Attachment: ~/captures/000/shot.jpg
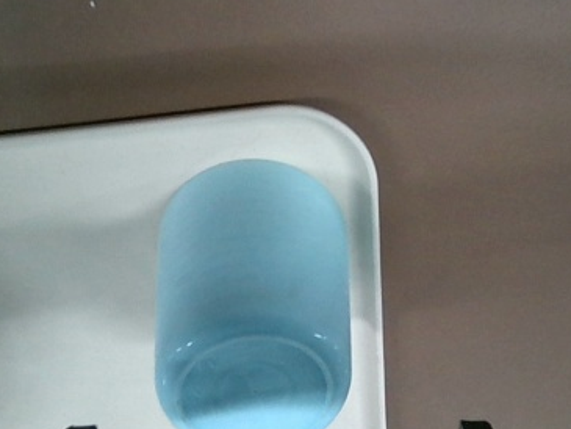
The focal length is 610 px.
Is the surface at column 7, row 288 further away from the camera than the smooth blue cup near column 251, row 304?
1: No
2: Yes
2

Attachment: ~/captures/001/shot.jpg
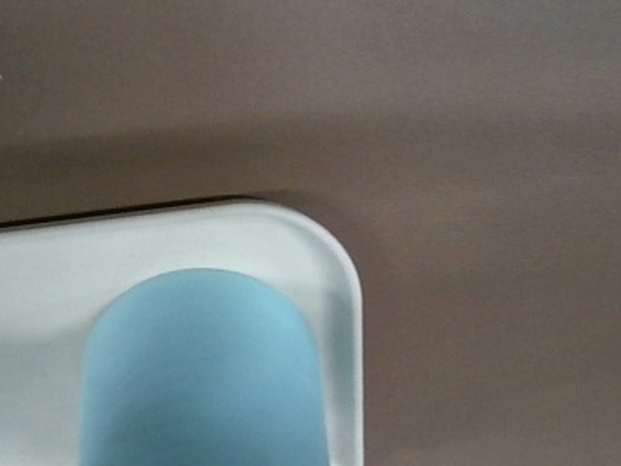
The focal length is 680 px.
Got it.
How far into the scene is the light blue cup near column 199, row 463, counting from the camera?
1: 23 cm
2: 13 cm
2

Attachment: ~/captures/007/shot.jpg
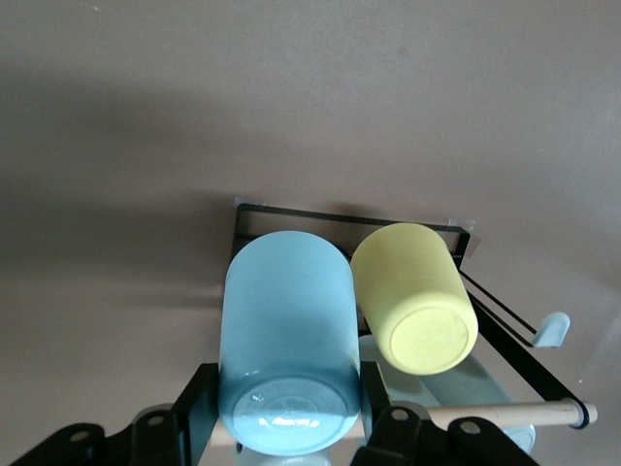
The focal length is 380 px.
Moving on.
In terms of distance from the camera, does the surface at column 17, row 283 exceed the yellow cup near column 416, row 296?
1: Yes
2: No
1

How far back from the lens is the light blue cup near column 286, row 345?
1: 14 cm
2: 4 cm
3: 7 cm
1

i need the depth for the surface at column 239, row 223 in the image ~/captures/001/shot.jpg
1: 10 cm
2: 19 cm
2

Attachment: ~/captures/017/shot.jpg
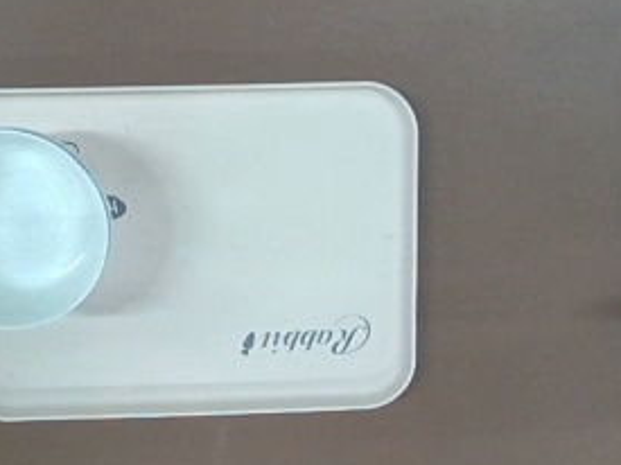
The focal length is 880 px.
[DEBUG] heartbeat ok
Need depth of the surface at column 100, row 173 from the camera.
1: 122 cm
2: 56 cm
2

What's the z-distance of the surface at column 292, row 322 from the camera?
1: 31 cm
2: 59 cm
2

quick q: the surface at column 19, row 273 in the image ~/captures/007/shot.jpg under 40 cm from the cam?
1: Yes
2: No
1

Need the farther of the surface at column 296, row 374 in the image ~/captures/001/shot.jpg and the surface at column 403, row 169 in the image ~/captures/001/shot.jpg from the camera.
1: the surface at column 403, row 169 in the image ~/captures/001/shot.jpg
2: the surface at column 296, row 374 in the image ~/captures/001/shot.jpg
1

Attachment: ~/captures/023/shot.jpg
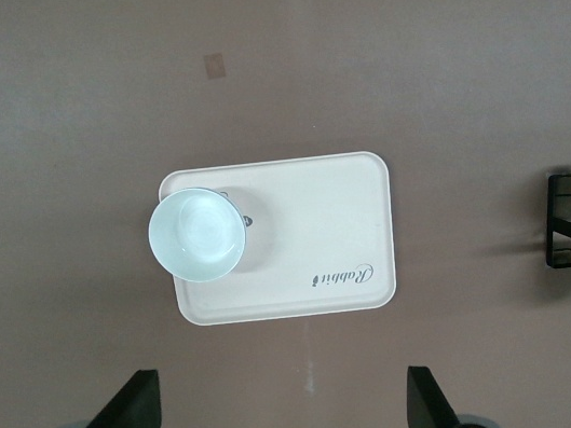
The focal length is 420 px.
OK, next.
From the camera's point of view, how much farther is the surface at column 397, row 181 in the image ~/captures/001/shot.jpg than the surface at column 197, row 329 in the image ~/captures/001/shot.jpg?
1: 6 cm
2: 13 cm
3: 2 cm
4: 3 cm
4

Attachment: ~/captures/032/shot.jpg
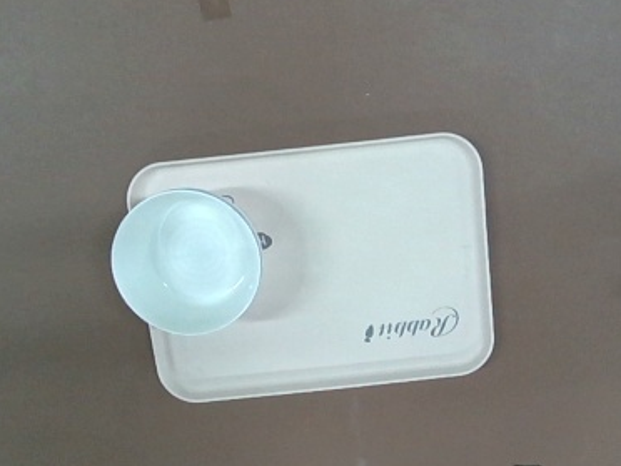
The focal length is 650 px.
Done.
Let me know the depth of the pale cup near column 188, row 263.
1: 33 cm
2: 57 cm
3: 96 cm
2

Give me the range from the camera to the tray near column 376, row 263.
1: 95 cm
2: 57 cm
2

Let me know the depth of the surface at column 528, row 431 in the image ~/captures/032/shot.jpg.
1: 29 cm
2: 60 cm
2

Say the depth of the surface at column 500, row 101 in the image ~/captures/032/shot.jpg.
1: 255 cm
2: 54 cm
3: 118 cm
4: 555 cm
2

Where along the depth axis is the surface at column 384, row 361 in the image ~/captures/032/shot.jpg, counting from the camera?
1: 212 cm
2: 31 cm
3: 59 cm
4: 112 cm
3

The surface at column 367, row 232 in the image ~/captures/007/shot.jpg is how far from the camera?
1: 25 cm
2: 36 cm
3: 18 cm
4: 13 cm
2

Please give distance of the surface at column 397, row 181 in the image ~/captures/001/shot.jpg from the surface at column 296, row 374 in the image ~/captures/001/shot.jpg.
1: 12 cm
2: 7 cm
2

